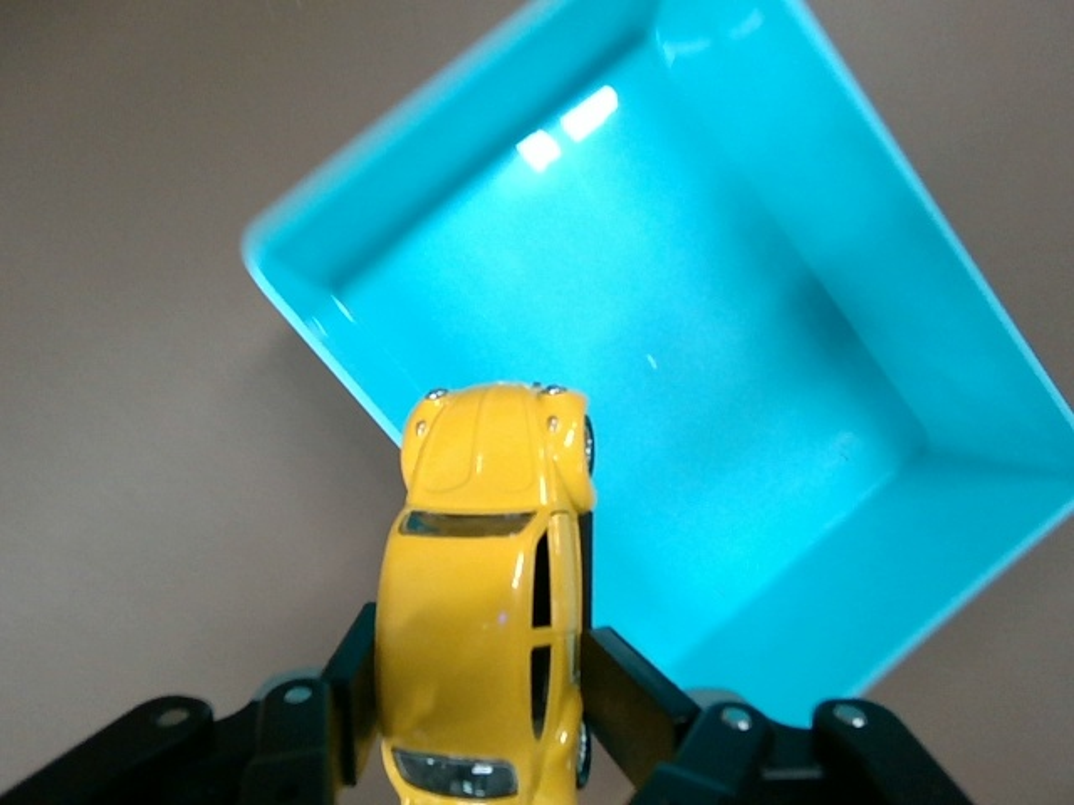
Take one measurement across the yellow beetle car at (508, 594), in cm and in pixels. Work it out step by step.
True size ≈ 4.3 cm
Opposite edges: (379, 592), (585, 596)
Size in the image = sqrt((585 - 379)^2 + (596 - 592)^2) = 206 px
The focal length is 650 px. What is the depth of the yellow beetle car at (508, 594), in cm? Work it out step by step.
Depth = focal length * true size / size in the image = 650 * 4.3 / 206 = 13.6 cm
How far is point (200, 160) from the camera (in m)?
0.341
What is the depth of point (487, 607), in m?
0.124
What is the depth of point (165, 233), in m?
0.342
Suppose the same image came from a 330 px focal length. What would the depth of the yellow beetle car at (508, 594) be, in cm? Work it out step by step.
Depth = focal length * true size / size in the image = 330 * 4.3 / 206 = 6.9 cm
